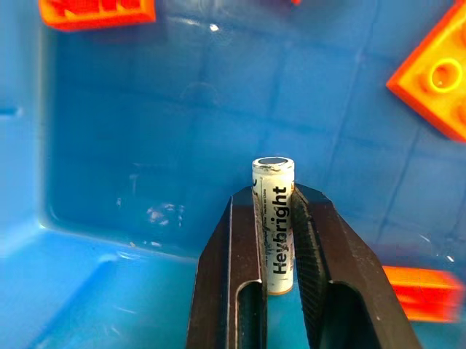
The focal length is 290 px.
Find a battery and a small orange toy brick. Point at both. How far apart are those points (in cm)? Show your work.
Battery: at (272, 172), depth: about 9.1 cm
Small orange toy brick: at (65, 14), depth: about 8.4 cm
Offset in the image plane: about 7.8 cm
Depth offset = 9.1 - 8.4 = 0.7 cm
Total distance = sqrt(offset in the image plane^2 + depth offset^2) = sqrt(7.8^2 + 0.7^2) = 7.8 cm
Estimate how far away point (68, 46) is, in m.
0.098
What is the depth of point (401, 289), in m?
0.109
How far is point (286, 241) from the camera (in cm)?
9.7
